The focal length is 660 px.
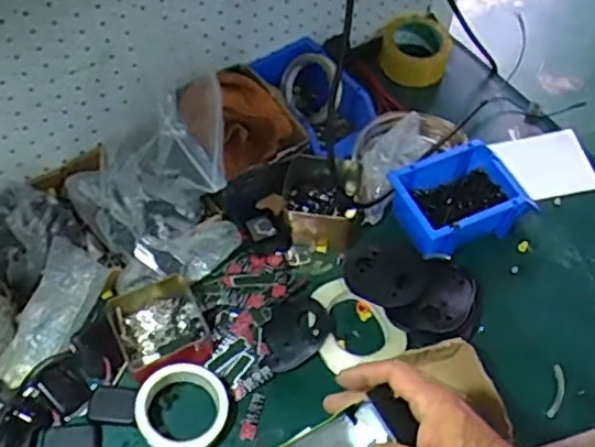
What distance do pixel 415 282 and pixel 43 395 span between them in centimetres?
44.1

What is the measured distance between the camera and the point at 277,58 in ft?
3.12

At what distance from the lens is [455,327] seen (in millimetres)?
776

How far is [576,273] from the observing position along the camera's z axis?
2.804 ft

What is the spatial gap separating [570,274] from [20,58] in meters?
0.71

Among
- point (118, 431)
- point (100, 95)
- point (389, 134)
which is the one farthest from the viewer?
point (389, 134)

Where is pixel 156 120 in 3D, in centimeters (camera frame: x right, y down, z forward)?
(-13.6, -9.9, 65.1)

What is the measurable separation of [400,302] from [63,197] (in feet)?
1.44

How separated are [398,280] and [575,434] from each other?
26.6 centimetres

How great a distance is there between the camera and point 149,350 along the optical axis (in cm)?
78.2

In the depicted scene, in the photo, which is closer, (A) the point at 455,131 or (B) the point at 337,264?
(B) the point at 337,264

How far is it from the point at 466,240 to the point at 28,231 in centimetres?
52.7

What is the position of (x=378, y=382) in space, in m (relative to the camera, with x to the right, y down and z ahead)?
(0.062, 0.121, 0.492)

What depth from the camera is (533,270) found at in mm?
850

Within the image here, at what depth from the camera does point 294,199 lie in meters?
0.90

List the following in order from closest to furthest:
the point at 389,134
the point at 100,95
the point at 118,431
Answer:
the point at 118,431
the point at 100,95
the point at 389,134

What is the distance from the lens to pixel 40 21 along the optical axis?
70.0 centimetres

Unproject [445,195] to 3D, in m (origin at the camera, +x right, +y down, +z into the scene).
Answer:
(0.203, -0.038, 0.892)

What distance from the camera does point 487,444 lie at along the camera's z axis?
0.43 metres

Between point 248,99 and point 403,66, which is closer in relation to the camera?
point 248,99

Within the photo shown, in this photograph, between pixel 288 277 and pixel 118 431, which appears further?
pixel 288 277

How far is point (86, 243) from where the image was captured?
2.623 ft

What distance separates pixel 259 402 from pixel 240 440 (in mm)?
47
